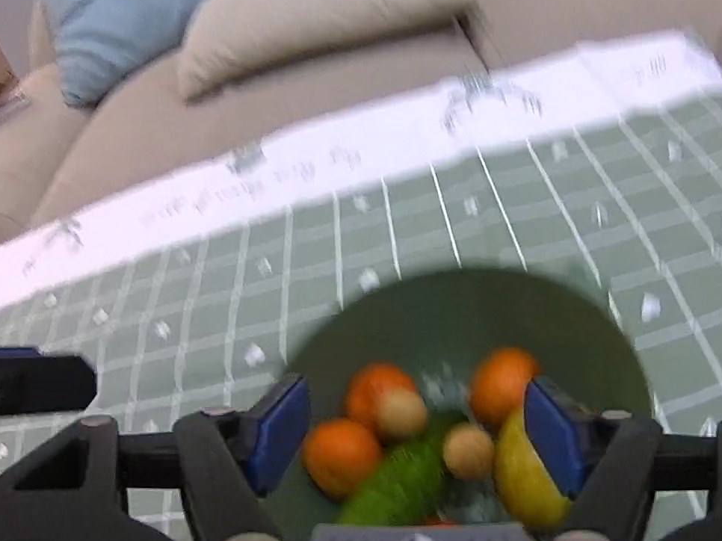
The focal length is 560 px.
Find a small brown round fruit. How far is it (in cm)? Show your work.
Location: (466, 446)
Opposite edges: (442, 452), (494, 452)
Apparent size = 494 - 442 = 52 px
True size ≈ 2.6 cm
Distance = focal length * true size / apparent size = 560 * 2.6 / 52 = 28.0 cm
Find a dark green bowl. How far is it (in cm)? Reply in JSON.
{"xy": [436, 324], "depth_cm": 33.4}
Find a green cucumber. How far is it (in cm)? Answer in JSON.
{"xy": [408, 483], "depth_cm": 24.7}
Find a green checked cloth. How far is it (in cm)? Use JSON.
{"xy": [619, 172], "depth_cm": 45.7}
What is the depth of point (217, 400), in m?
0.389
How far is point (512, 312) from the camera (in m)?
0.317
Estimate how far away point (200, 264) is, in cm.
50.9
